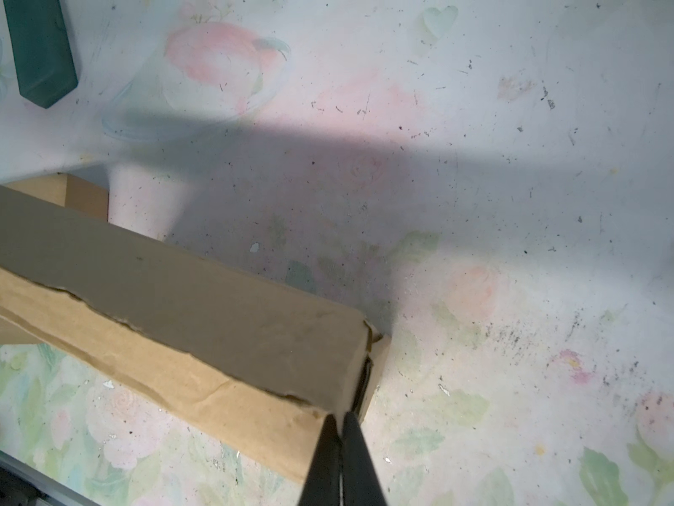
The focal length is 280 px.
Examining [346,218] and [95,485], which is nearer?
[346,218]

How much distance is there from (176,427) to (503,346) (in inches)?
13.48

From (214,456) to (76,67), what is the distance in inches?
20.74

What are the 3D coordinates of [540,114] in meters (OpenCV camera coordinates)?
(0.186, -0.118, 0.265)

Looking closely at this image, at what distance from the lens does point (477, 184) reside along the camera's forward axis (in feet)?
0.884

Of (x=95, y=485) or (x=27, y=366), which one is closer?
(x=95, y=485)

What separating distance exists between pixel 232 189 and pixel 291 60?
15.4 cm

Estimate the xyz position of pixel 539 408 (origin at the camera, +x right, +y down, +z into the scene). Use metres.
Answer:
(0.168, 0.121, 0.232)

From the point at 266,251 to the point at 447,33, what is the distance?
28.0cm

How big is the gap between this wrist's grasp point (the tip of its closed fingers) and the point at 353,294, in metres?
0.191

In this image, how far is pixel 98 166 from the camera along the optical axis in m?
0.385

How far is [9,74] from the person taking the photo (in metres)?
0.455

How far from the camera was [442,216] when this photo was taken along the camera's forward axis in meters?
0.272

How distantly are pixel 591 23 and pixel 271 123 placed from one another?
1.037 ft

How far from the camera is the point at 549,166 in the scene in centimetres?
25.8

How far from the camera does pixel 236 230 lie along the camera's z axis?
32.3 centimetres

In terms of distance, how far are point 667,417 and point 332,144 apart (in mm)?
355

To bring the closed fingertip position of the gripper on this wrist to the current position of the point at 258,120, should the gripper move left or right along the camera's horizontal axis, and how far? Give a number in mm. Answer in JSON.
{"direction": "left", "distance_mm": 90}

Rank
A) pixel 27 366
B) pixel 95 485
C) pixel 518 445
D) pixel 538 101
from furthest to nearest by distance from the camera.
pixel 27 366, pixel 95 485, pixel 538 101, pixel 518 445

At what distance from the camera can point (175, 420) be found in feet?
1.010

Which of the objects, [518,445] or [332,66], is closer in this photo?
[518,445]

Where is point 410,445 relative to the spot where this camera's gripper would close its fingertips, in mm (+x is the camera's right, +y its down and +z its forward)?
(67, 107, 158)

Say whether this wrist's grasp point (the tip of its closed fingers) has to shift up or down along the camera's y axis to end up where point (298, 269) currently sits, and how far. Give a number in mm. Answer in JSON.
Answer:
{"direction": "up", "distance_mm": 37}

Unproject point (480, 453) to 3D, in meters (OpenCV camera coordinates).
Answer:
(0.123, 0.160, 0.237)

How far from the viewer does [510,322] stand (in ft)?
0.808

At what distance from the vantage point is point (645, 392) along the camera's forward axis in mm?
218

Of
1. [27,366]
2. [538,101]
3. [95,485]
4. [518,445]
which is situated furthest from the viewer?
[27,366]
